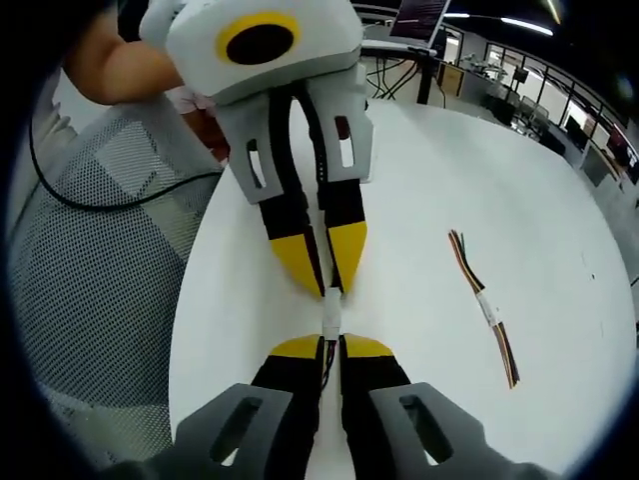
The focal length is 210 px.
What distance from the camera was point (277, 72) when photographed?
0.07 metres

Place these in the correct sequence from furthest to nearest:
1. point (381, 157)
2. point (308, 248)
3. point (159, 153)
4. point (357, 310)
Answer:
point (381, 157) > point (159, 153) > point (357, 310) > point (308, 248)

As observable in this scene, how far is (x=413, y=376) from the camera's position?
114 mm

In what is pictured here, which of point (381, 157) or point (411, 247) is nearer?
point (411, 247)

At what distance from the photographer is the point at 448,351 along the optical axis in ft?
0.40

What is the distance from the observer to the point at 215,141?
0.62 meters

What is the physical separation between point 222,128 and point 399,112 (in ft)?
1.29

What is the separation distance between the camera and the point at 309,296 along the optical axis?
0.15 meters

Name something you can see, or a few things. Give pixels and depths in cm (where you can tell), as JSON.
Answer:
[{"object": "spare cable", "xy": [486, 308]}, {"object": "connector", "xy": [330, 313], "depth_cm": 13.5}]

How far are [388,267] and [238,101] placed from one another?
155 mm

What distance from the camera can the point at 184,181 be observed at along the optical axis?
202 millimetres

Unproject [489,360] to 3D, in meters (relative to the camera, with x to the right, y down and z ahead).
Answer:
(0.129, 0.093, 0.110)

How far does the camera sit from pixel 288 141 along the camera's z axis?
113 millimetres

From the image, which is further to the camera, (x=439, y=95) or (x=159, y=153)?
(x=439, y=95)

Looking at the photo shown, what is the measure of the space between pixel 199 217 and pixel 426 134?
0.37 meters

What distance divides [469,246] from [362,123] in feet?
0.52

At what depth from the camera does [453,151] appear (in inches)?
10.66

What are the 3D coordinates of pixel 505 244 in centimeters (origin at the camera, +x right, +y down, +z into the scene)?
(19.6, 0.1, 17.0)
